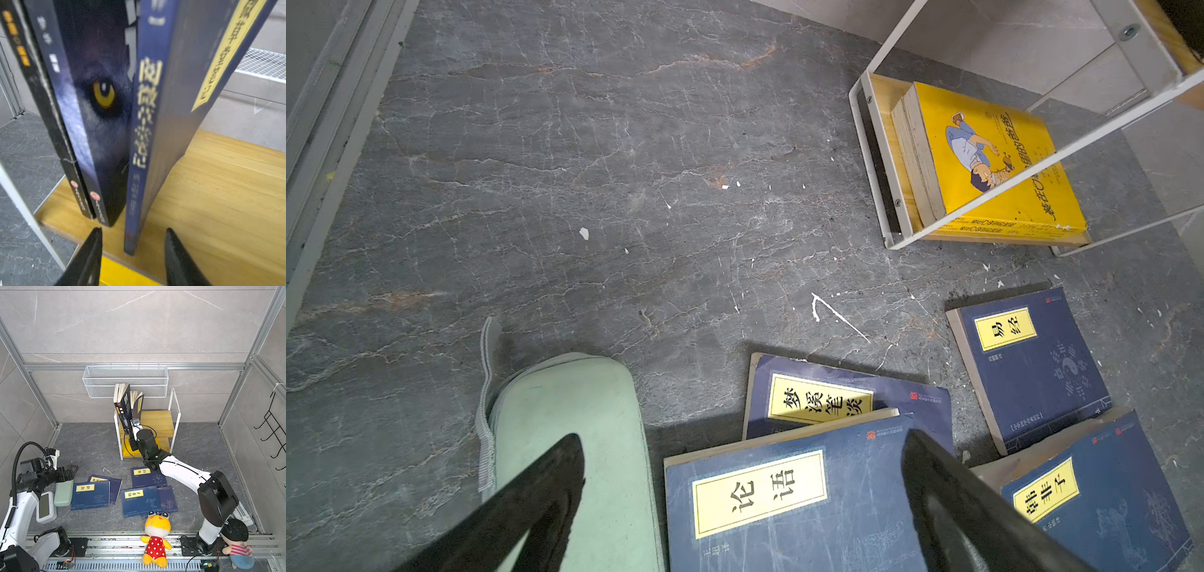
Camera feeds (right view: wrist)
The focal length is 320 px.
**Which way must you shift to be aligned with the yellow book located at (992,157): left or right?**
right

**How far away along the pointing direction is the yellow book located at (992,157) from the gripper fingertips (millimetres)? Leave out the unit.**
299

